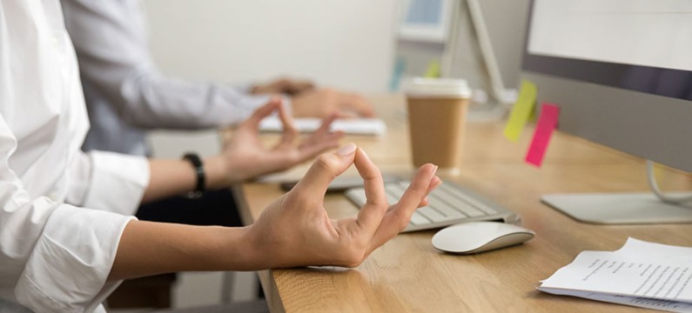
Q1. How distant is the paper coffee cup at (437,121) from the white keyboard at (442,205)?
A1. Roughly 0.25 meters in a straight line.

Q2. the plastic cup lid further than 0.78 meters from cam
True or false?
A2. true

Q3. Give an estimate of the distance between the white computer mouse at (480,236) and the spot at (170,106).
A3. ~0.93 meters

Q4. Order the paper coffee cup and the white computer mouse by distance to the camera: which is closest?
A4. The white computer mouse is closer to the camera.

Q5. Does the spot at (170,106) appear closer to the camera than the white keyboard at (442,205) in this picture? True or false?
A5. false

Q6. So how far away from us is the spot at (110,199) in this picture?
A6. Around 1.49 meters.

